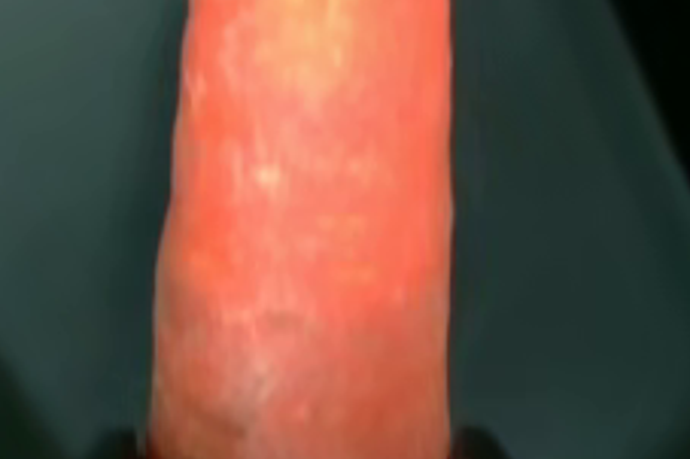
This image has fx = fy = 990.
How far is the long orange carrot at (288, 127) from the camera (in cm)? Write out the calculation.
Actual size ≈ 2.6 cm
Opposite edges: (178, 126), (448, 129)
Size in pixels = sqrt((448 - 178)^2 + (129 - 126)^2) = 270 px
Distance = focal length * actual size / size in pixels = 990 * 2.6 / 270 = 9.5 cm
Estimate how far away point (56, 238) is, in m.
0.19
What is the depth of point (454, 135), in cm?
21.4
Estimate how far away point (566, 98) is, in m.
0.22
